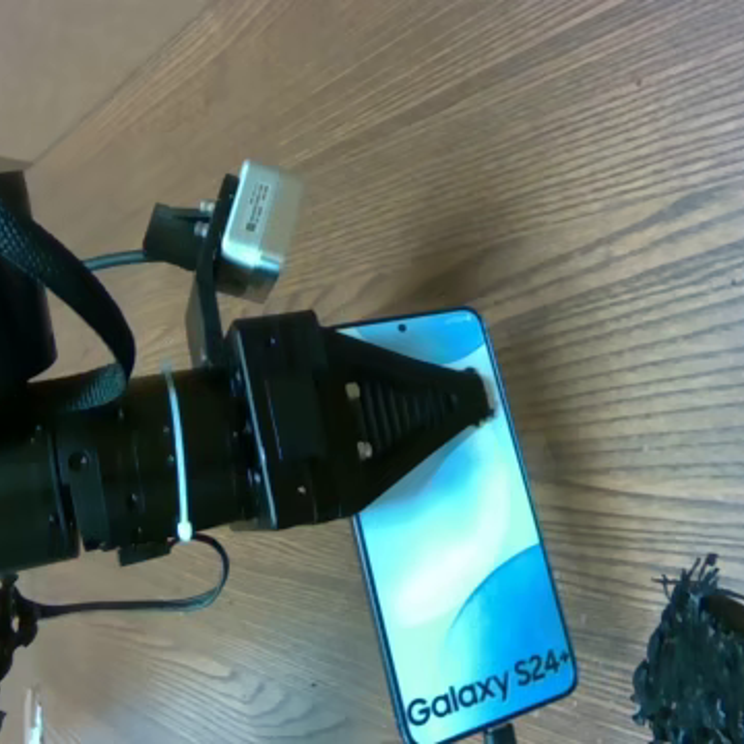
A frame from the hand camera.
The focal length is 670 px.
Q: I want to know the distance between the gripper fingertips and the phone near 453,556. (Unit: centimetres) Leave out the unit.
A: 17.0
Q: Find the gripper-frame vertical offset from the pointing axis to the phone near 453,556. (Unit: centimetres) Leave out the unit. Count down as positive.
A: 10.0
